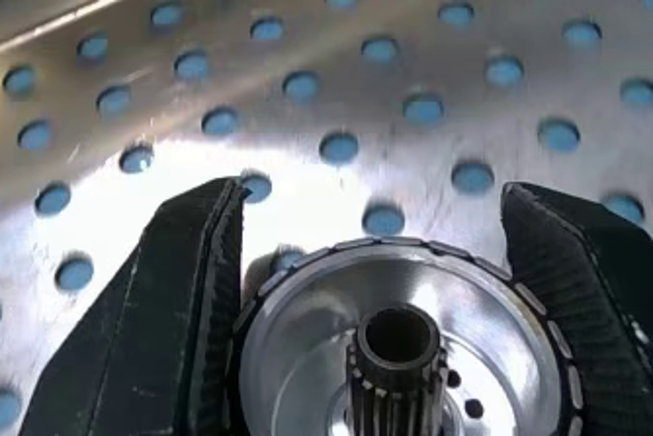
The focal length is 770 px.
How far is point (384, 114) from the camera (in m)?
0.136
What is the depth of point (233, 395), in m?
0.076
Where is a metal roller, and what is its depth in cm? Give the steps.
Pixel: (397, 397)
Edges: (231, 420), (579, 420)
Size in the image = 579 - 231 = 348 px
True size ≈ 3.3 cm
Distance = focal length · true size / size in the image = 770 · 3.3 / 348 = 7.3 cm
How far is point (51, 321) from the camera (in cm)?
12.0
